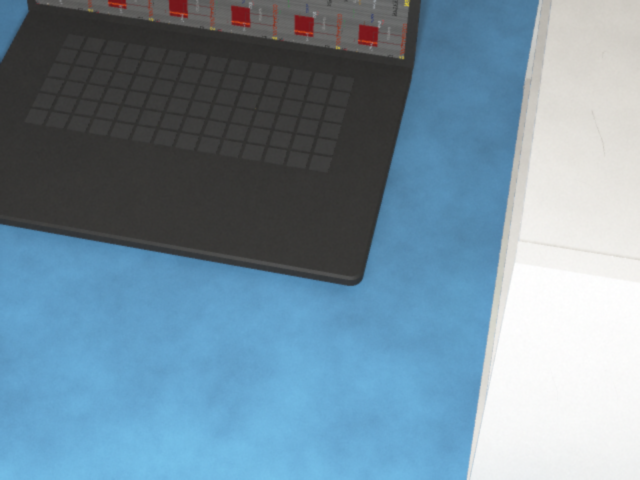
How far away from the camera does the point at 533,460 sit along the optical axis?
2.322 ft

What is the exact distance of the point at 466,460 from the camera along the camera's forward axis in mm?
863

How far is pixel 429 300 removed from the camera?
37.30 inches

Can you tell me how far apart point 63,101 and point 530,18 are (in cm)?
43.3

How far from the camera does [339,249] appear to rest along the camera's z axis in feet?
3.158

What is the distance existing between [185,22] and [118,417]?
15.40 inches

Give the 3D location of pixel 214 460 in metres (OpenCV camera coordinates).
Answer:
(-0.074, 0.154, 0.863)

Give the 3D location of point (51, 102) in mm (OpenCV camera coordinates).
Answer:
(-230, -118, 1059)

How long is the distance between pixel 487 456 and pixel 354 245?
0.287 metres

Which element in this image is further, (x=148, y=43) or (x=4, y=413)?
(x=148, y=43)

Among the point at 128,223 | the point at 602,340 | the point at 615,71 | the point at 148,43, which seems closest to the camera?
the point at 602,340

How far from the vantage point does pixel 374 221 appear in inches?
38.63

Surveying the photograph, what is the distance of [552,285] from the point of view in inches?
22.74

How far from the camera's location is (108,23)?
1122mm

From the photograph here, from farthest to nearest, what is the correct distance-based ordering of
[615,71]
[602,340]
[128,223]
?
[128,223] > [615,71] > [602,340]

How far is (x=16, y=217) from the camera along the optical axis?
98.2cm

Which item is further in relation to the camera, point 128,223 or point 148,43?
point 148,43

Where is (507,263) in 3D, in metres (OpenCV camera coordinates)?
(0.116, 0.015, 0.762)

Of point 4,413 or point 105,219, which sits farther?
point 105,219

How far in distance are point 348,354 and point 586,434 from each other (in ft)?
0.898

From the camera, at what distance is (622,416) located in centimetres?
65.3

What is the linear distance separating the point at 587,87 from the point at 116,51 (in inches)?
22.23

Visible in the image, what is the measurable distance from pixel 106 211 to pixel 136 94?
130 mm
